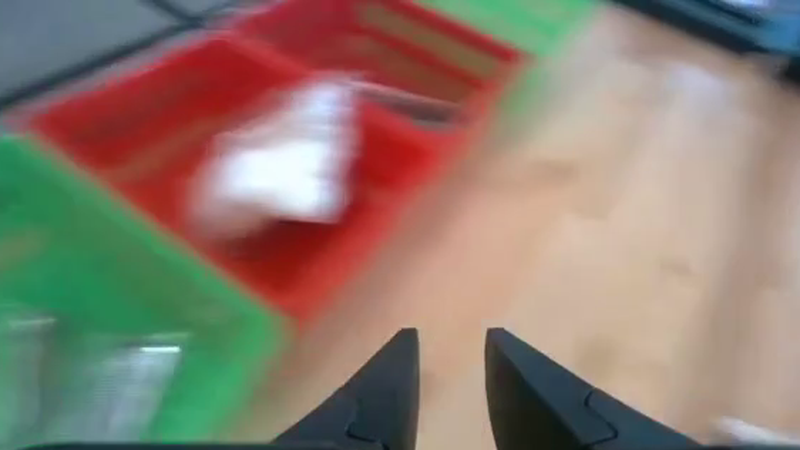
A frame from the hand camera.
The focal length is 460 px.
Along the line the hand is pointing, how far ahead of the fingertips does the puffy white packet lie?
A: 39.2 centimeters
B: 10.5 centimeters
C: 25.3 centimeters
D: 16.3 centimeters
B: 10.5 centimeters

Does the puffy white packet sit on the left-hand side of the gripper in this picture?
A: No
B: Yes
B: Yes

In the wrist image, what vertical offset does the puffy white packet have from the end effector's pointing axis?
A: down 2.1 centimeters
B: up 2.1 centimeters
B: up 2.1 centimeters

